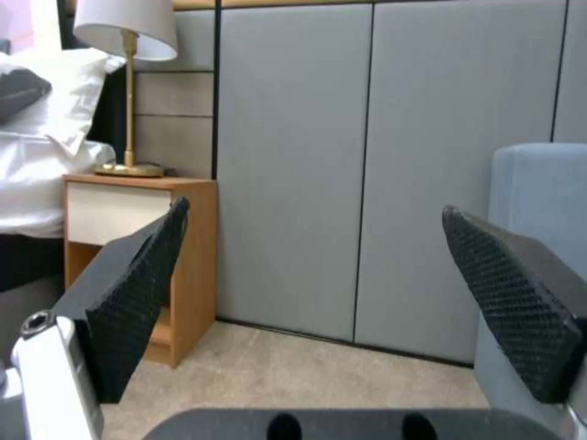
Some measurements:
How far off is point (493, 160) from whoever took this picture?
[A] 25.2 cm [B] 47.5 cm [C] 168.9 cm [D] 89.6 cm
D

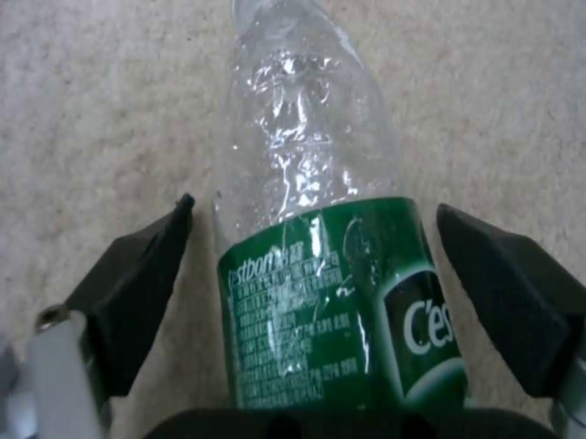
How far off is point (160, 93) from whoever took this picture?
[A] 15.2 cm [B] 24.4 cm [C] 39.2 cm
A

